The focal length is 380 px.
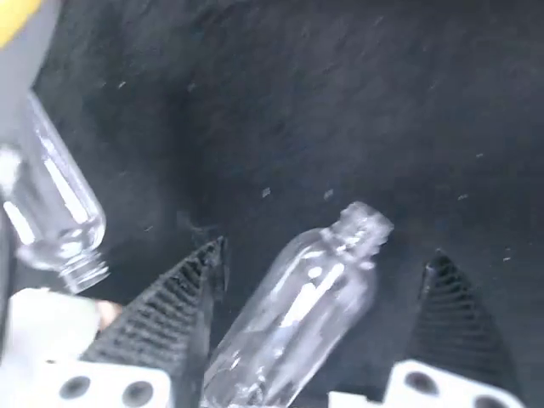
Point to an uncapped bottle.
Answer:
[292,318]

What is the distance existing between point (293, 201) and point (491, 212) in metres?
0.08

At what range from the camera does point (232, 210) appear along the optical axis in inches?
7.44

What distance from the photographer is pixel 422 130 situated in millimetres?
160

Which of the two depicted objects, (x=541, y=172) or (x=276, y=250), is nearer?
(x=541, y=172)

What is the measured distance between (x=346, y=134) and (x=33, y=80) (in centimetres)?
16.3

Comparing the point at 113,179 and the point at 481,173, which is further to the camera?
the point at 113,179

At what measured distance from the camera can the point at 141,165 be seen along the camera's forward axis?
19.6cm

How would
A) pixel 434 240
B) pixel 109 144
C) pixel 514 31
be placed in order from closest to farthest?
pixel 514 31 < pixel 434 240 < pixel 109 144

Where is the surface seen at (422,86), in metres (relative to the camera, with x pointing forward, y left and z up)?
(0.157, -0.062, 0.046)

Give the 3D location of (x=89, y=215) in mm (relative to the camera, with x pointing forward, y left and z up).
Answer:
(207, 95, -8)

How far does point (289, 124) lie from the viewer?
173 mm

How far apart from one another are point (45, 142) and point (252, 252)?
12.4 centimetres

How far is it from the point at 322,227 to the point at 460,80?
83mm

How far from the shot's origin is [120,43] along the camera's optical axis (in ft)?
0.60

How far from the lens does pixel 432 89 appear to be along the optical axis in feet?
0.51

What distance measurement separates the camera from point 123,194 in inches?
7.97

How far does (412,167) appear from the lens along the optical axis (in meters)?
0.16
